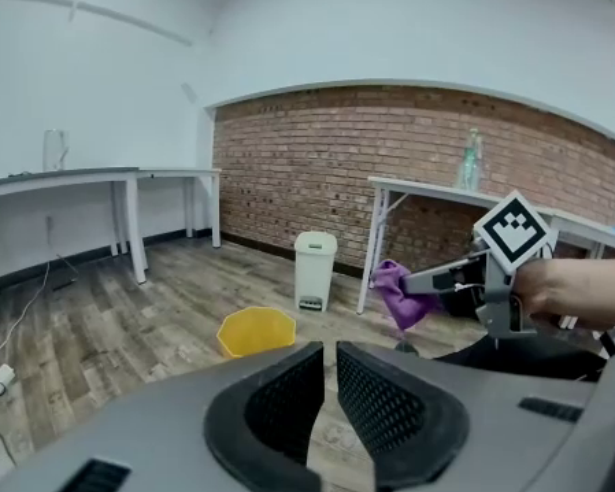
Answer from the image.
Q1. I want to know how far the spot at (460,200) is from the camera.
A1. Roughly 72.3 cm

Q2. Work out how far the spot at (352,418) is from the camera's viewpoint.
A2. Roughly 9.2 cm

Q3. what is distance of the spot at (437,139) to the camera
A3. Roughly 109.9 cm

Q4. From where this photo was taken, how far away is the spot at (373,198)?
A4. Roughly 139.5 cm

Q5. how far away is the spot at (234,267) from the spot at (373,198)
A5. Roughly 117.1 cm

